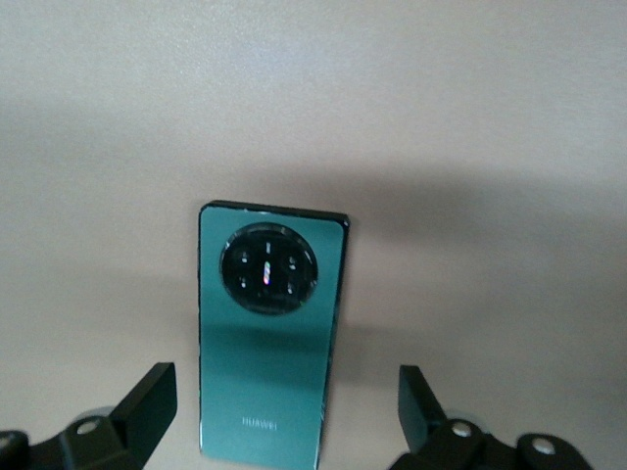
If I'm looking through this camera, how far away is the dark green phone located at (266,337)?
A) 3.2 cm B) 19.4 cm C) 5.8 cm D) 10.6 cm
B)

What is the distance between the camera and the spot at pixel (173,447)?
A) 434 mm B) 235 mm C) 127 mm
B)

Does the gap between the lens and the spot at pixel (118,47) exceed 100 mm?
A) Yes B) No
A)

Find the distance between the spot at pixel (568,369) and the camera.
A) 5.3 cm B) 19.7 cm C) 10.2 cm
B)

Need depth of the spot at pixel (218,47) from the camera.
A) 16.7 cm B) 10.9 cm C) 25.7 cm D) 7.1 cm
A)

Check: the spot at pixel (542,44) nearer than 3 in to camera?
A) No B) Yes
A)

